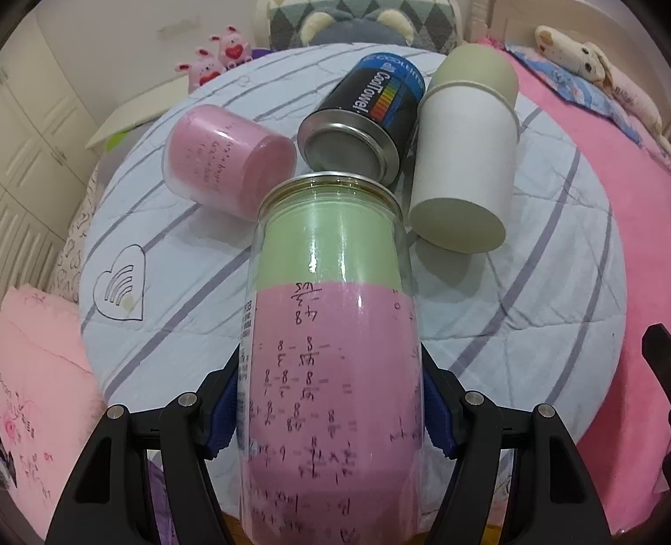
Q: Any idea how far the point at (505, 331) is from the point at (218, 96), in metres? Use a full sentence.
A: Measured in 3D, the distance from the point at (505, 331) to the point at (218, 96) is 0.377 metres.
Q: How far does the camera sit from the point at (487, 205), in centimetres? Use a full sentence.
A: The range from the camera to the point at (487, 205) is 10.4 centimetres.
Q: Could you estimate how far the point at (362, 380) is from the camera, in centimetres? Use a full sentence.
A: The point at (362, 380) appears at a camera distance of 6.9 centimetres.
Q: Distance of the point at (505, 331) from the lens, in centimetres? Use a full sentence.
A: The distance from the camera to the point at (505, 331) is 12.5 centimetres.
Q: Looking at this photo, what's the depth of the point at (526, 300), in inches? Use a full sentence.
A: From the viewpoint of this photo, the point at (526, 300) is 5.1 inches away.
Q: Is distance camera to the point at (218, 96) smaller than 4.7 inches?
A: No.
